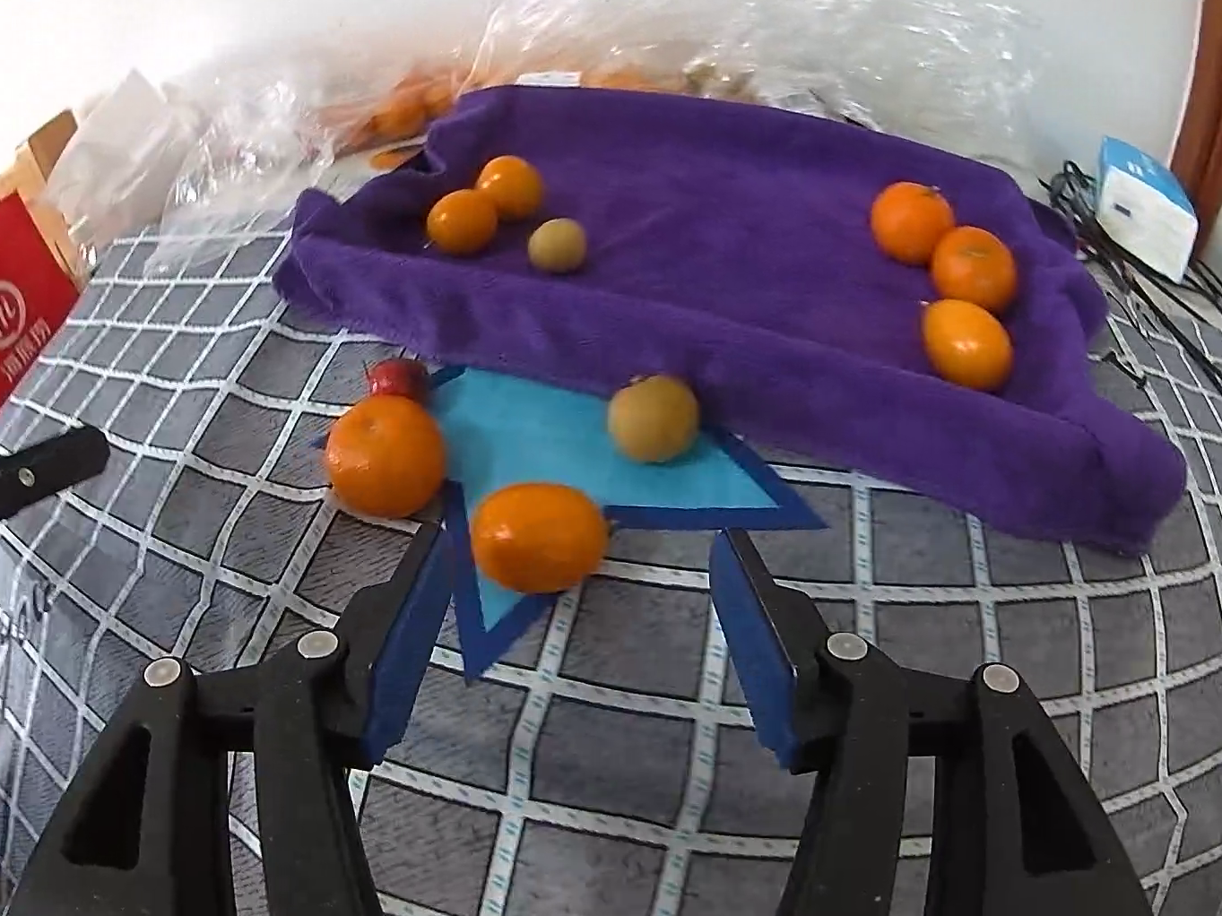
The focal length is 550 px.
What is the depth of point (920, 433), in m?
0.146
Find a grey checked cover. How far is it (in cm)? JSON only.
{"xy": [593, 796], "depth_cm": 10.9}
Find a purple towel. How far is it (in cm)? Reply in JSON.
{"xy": [738, 273], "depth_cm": 22.8}
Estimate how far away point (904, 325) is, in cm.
19.9
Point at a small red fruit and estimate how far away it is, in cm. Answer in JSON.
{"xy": [399, 375], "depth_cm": 18.6}
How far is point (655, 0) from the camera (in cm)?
33.3
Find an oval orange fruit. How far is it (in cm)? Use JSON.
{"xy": [538, 537], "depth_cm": 13.8}
